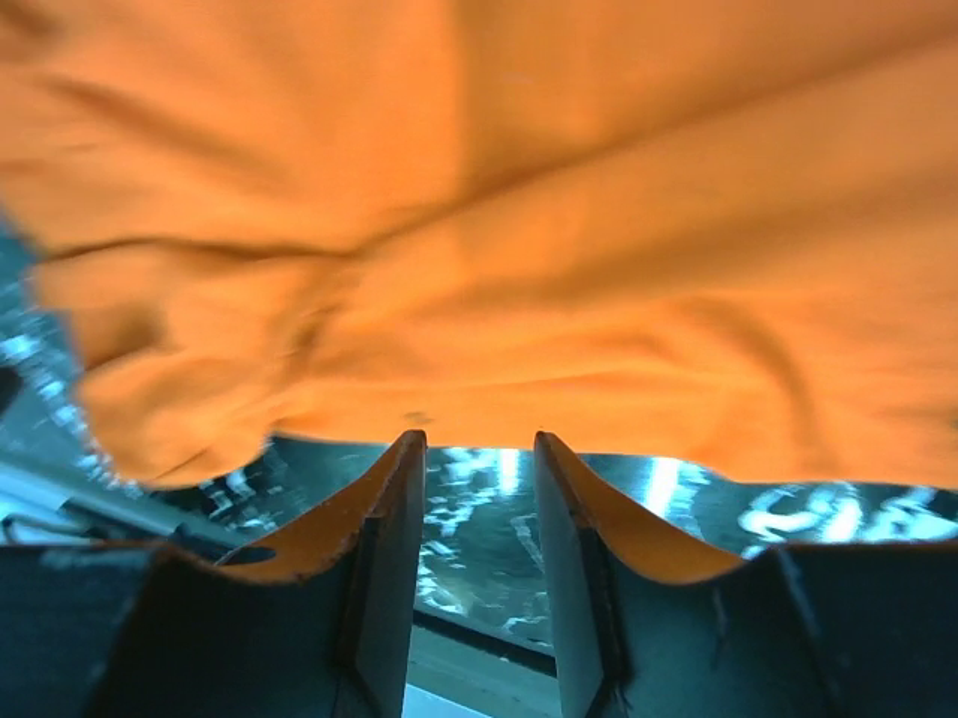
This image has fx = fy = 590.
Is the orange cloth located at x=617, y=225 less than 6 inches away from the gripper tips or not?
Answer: Yes
